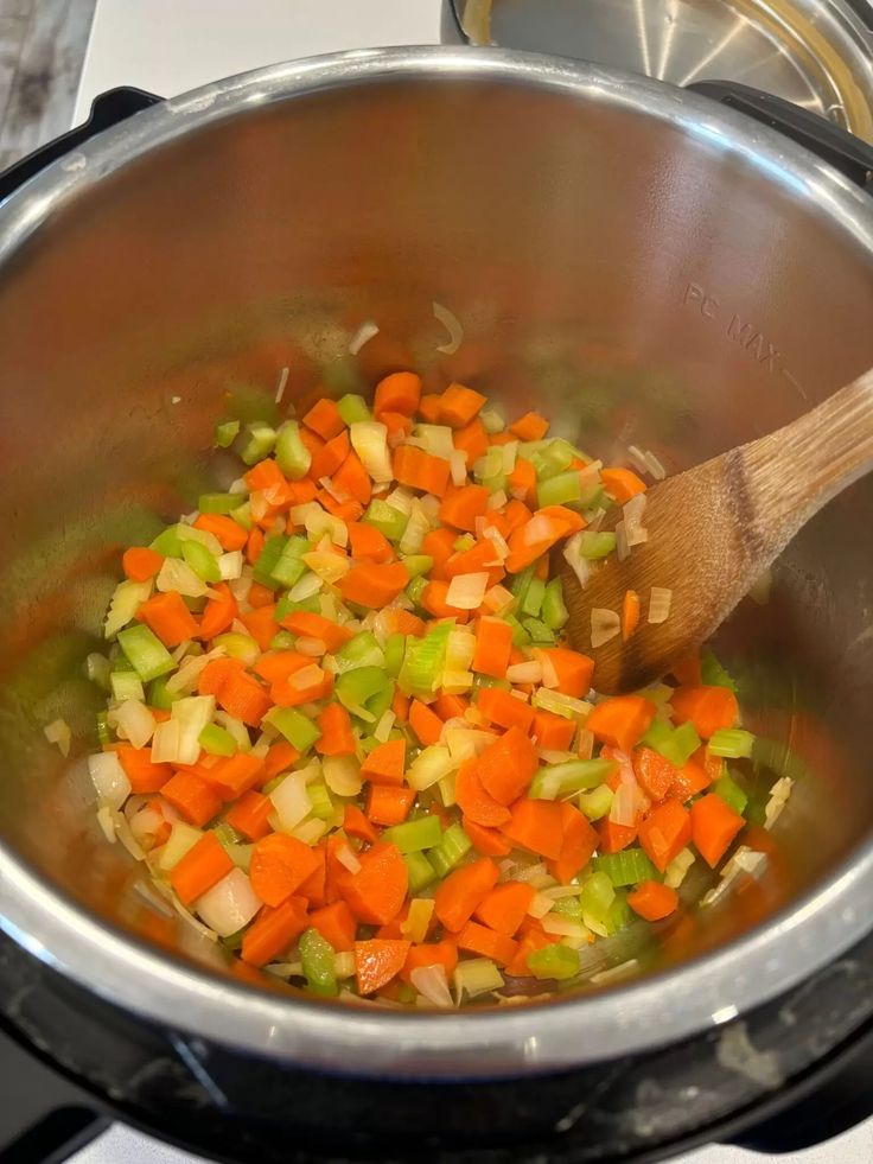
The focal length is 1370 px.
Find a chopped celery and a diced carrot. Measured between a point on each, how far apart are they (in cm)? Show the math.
Chopped celery: pixel (569, 777), depth ≈ 39.7 cm
Diced carrot: pixel (573, 845), depth ≈ 39.8 cm
Difference across the image ≈ 2.0 cm
Depth difference = 39.8 - 39.7 = 0.1 cm
Straight-line distance = √(difference across the image² + depth difference²) = √(2.0² + 0.1²) = 2.0 cm
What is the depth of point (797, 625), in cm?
40.8
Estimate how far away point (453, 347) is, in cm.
45.6
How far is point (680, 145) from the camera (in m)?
0.381
